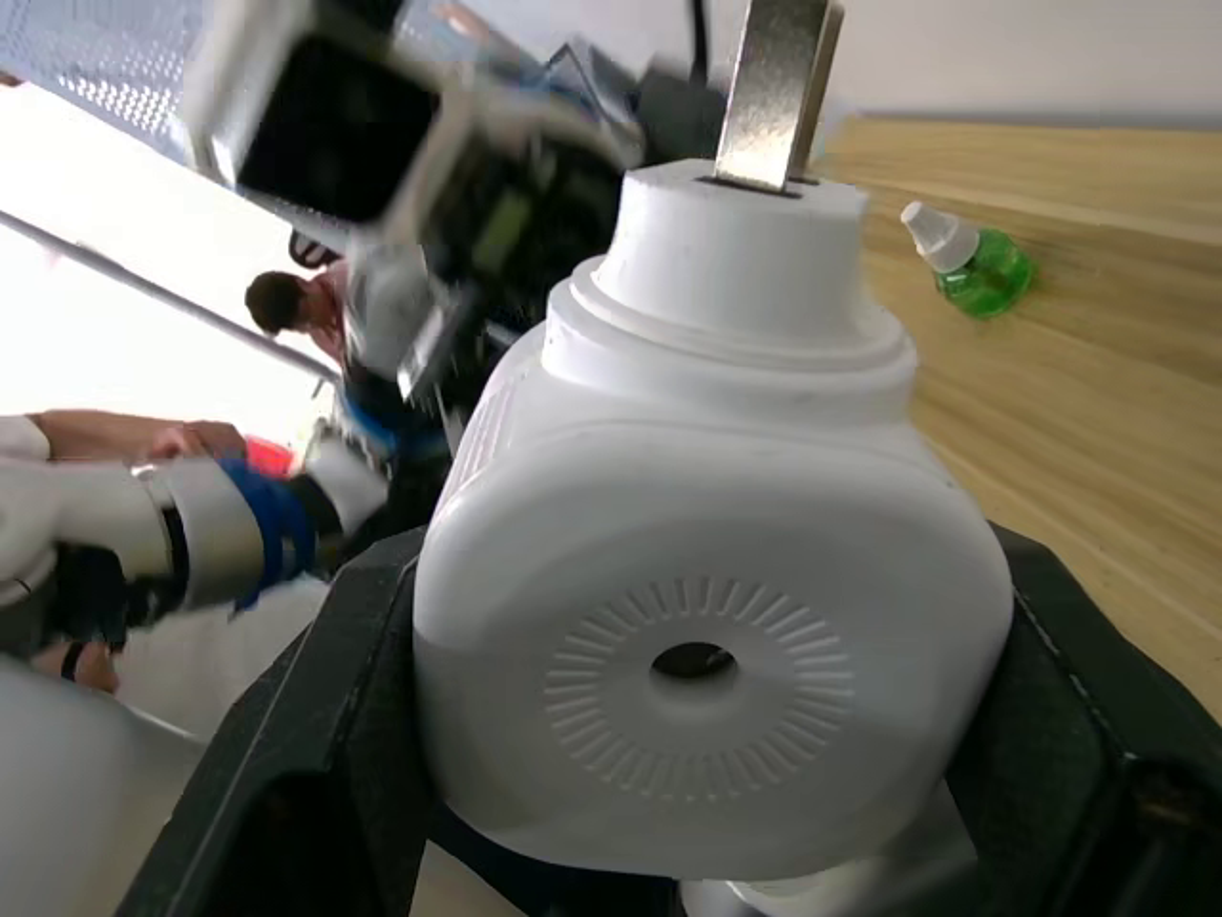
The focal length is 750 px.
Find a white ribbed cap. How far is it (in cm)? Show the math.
Position in the image: (948, 239)
Endpoints: (910, 205), (966, 260)
Apparent size = sqrt((966 - 910)**2 + (260 - 205)**2) = 78 px
Physical size ~ 4.3 cm
Distance from the camera = focal length * physical size / apparent size = 750 * 4.3 / 78 = 41.3 cm
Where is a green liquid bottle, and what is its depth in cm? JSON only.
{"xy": [982, 272], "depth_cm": 41.0}
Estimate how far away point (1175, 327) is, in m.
0.344
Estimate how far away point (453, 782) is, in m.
0.078
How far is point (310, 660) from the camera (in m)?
0.066
